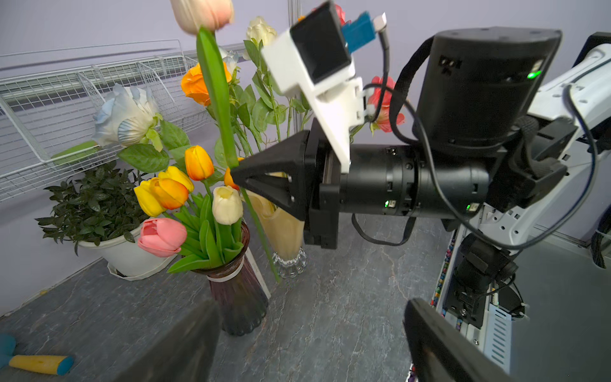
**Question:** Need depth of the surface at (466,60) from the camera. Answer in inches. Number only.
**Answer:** 4.0

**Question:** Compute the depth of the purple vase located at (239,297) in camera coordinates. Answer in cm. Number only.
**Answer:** 36.5

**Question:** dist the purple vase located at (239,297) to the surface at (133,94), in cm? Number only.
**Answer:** 32.2

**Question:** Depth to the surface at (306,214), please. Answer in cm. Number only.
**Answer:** 17.4

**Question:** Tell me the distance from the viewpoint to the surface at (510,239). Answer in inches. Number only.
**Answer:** 14.2

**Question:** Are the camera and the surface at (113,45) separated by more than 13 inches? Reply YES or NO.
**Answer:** YES

